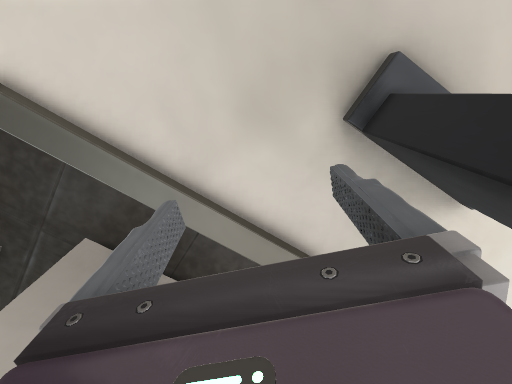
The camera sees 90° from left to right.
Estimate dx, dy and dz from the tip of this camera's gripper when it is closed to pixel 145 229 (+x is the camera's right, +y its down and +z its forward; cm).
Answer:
(-6.1, 1.7, -4.1)

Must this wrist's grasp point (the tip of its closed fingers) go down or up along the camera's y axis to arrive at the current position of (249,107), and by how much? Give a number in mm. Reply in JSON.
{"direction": "up", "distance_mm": 76}

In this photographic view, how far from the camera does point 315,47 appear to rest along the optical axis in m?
0.200

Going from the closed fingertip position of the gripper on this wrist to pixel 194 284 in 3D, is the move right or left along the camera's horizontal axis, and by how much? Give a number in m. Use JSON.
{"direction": "left", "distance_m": 0.017}

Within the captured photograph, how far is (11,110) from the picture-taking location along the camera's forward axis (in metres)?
0.201

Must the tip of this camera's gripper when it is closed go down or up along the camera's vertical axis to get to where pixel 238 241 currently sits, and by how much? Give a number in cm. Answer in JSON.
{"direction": "down", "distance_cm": 4.3}

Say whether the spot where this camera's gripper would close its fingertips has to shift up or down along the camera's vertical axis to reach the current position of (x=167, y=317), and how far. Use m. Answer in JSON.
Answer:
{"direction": "down", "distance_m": 0.027}

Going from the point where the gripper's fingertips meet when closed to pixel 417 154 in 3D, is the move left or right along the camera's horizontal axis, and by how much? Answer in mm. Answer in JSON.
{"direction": "right", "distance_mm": 92}

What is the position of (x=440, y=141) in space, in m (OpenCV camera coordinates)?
(0.090, -0.025, 0.126)

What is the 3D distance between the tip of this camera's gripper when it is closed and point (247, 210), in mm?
66

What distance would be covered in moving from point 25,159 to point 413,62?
133.0 cm

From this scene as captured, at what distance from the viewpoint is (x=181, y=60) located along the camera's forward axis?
203mm

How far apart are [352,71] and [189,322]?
0.215 m

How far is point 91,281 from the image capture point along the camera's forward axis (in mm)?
108

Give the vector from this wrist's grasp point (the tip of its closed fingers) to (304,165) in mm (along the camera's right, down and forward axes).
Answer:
(45, -29, 49)

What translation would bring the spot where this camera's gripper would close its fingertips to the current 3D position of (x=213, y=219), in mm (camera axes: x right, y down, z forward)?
(-38, 21, 51)

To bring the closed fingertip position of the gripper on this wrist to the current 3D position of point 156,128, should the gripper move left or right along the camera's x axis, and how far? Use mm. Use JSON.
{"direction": "left", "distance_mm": 85}

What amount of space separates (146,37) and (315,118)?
0.148 m

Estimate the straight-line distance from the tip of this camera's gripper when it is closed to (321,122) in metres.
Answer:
0.093

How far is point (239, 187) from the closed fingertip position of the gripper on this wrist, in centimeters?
5.8
